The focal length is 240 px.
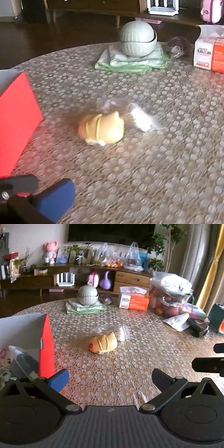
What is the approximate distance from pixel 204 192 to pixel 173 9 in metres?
1.770

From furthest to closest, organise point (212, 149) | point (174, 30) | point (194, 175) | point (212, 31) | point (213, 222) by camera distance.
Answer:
point (174, 30), point (212, 31), point (212, 149), point (194, 175), point (213, 222)

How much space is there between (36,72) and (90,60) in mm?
149

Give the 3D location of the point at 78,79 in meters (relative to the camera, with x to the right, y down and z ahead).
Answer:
(-0.081, -0.077, 0.563)

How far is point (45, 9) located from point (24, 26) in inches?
16.68

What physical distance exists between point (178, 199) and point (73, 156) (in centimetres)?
17.8

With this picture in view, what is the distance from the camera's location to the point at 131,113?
369 mm

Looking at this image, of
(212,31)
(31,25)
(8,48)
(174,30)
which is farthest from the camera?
(31,25)

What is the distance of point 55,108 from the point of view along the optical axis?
19.32 inches

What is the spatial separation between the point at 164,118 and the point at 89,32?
190.0cm

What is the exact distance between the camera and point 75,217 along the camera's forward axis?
300 millimetres

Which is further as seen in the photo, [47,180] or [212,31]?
[212,31]

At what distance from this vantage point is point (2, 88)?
0.446m

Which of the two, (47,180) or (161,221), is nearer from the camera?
(161,221)

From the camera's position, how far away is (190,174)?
32.0 centimetres

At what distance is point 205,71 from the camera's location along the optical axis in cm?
51.4

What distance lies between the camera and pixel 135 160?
35.7cm

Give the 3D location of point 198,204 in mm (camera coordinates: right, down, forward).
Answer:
(108, 120, 282)

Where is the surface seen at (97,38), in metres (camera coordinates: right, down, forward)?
(-0.133, -0.628, 2.018)

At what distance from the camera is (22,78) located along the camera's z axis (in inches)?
15.59

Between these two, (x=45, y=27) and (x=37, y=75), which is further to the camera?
(x=45, y=27)

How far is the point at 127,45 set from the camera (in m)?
0.554

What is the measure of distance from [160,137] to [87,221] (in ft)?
0.583
